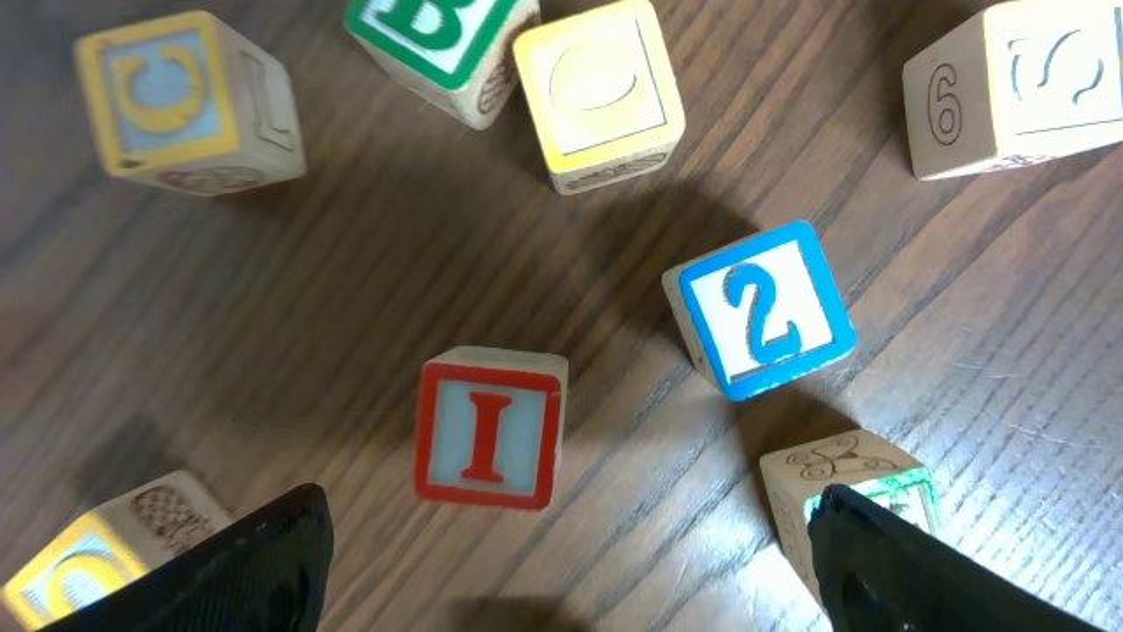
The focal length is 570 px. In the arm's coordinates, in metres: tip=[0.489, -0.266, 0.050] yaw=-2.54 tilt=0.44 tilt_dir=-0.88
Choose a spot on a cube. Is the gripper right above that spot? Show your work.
Cube: at (493, 388)
Spot straight below the gripper: (566, 472)
Offset right in the image ≈ -0.015 m
Offset up in the image ≈ 0.019 m
Image right, in the arm's axes = (cos(yaw), sin(yaw)) = (cos(-2.54), sin(-2.54)) = (-0.824, -0.566)
Image up, in the arm's axes = (-sin(yaw), cos(yaw)) = (0.566, -0.824)
Move = offset right * image right + offset up * image up = -0.015 * (-0.824, -0.566) + 0.019 * (0.566, -0.824) = (0.023, -0.007) m
Goal = tip + move = (0.489, -0.266) + (0.023, -0.007) = (0.512, -0.273) m
Length of the move = sqrt(0.023^2 + (-0.007)^2) = 0.024 m
Lined up (within 0.02 m)? 0.024 >= 0.02, so no
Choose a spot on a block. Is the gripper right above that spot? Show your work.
Block: at (188, 90)
Spot straight below the gripper: (566, 472)
Offset right in the image ≈ -0.080 m
Offset up in the image ≈ 0.081 m
Image right, in the arm's axes = (cos(yaw), sin(yaw)) = (cos(-2.54), sin(-2.54)) = (-0.824, -0.566)
Image up, in the arm's axes = (-sin(yaw), cos(yaw)) = (0.566, -0.824)
Move = offset right * image right + offset up * image up = -0.080 * (-0.824, -0.566) + 0.081 * (0.566, -0.824) = (0.112, -0.021) m
Goal = tip + move = (0.489, -0.266) + (0.112, -0.021) = (0.601, -0.287) m
Length of the move = sqrt(0.112^2 + (-0.021)^2) = 0.114 m
Lined up (within 0.02 m)? 0.114 >= 0.02, so no
